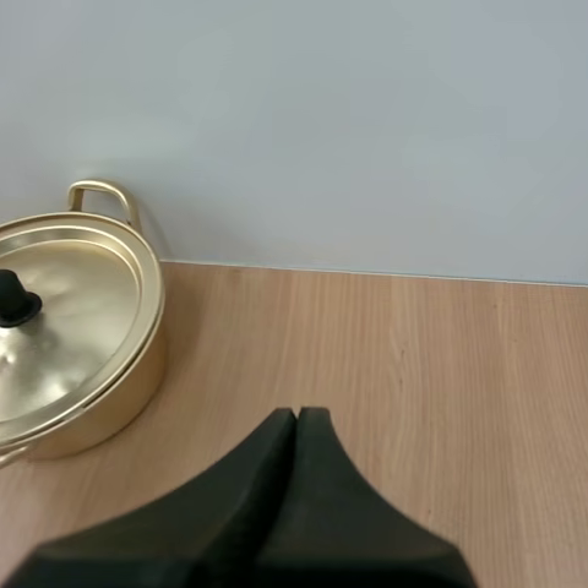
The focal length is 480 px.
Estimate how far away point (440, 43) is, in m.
0.242
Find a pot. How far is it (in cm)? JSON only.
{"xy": [70, 369], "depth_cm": 26.5}
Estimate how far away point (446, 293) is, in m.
0.384
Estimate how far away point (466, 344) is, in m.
0.355
